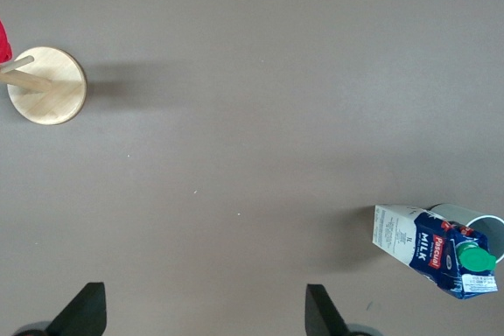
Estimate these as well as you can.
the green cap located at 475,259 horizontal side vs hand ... Right.
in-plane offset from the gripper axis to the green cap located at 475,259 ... 0.311 meters right, 0.060 meters down.
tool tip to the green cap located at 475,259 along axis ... 0.239 meters.
